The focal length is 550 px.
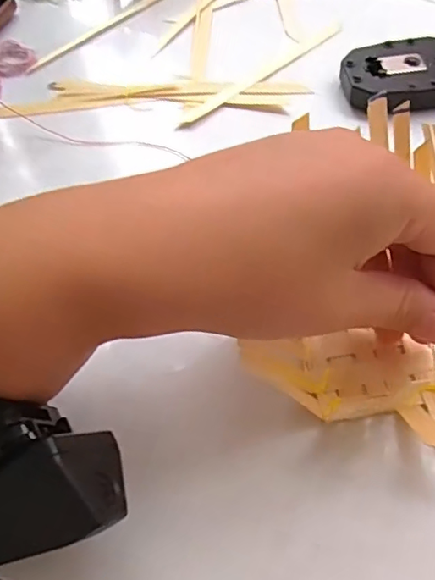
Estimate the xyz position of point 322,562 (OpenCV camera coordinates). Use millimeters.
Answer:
(37, 96, 193)

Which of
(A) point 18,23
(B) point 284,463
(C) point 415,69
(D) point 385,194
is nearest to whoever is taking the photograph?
(D) point 385,194

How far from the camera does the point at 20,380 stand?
0.170 metres

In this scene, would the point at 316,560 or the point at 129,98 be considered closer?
the point at 316,560

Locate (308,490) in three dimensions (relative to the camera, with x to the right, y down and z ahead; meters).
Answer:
(0.035, 0.076, 0.208)

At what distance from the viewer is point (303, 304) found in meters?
0.169

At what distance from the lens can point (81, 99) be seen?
346 millimetres

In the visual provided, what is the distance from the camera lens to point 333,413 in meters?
0.221

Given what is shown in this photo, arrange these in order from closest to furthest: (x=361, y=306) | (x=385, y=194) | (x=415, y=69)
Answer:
(x=385, y=194)
(x=361, y=306)
(x=415, y=69)

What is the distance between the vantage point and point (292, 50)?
1.201ft

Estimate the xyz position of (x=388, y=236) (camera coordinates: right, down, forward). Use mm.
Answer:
(53, -16, 167)

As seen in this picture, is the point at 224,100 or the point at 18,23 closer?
the point at 224,100

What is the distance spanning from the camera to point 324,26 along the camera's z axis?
1.245ft

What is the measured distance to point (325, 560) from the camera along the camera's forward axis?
0.635ft

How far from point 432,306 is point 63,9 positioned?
37.3cm

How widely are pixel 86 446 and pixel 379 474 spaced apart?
109 millimetres

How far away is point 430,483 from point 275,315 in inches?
3.77

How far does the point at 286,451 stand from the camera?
217 millimetres

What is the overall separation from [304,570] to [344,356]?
3.33 inches

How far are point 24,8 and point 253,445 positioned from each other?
363 millimetres

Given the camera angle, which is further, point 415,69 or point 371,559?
point 415,69

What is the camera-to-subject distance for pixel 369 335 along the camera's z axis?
9.38 inches

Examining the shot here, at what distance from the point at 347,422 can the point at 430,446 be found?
33mm
